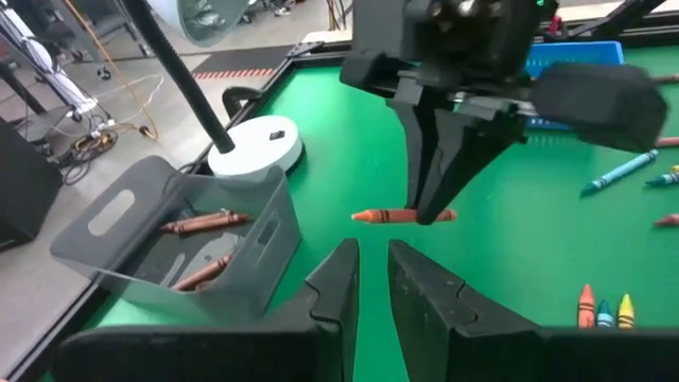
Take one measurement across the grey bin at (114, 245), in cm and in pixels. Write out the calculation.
Real size: about 21.5 cm
Edge pixels: (65, 229), (294, 250)
Size in the image = sqrt((294 - 65)^2 + (250 - 229)^2) = 230 px
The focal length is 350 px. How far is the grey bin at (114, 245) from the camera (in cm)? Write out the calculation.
Distance from the camera = focal length * real size / size in the image = 350 * 21.5 / 230 = 32.7 cm
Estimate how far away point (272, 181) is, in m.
0.327
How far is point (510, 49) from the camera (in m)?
0.179
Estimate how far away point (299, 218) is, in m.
0.378
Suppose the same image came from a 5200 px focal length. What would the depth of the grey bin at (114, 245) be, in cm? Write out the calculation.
Distance from the camera = focal length * real size / size in the image = 5200 * 21.5 / 230 = 486.1 cm
